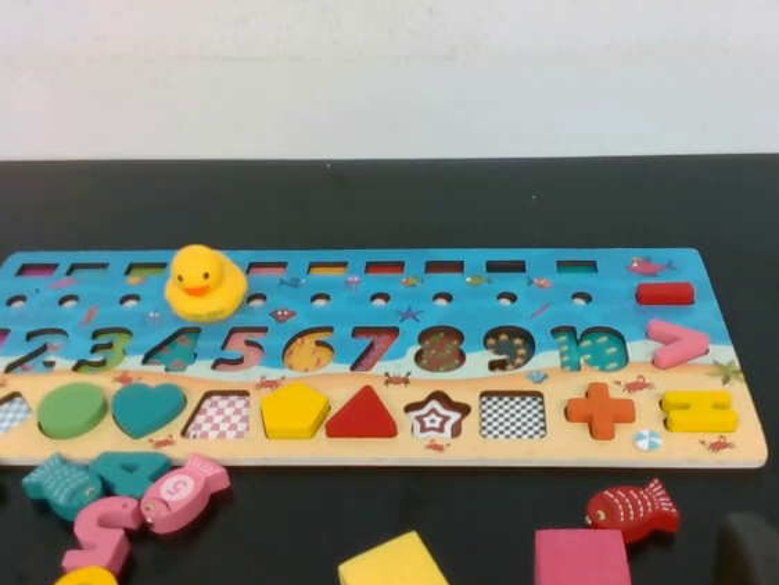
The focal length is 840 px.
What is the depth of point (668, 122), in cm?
64.9
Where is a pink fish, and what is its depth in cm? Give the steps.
Pixel: (176, 498)
Edges: (149, 525), (214, 463)
Span in pixels = √((214 − 149)² + (525 − 463)²) = 90 px
True span ≈ 4.0 cm
Depth = focal length × true span / span in pixels = 840 × 4.0 / 90 = 37.3 cm
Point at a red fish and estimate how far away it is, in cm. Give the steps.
Pixel: (635, 512)
Edges: (588, 523), (672, 503)
Span in pixels = √((672 − 588)² + (523 − 503)²) = 86 px
True span ≈ 3.9 cm
Depth = focal length × true span / span in pixels = 840 × 3.9 / 86 = 38.1 cm
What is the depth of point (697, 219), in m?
0.569
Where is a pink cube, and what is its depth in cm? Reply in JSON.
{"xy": [584, 575], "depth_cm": 30.5}
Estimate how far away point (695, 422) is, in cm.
41.2
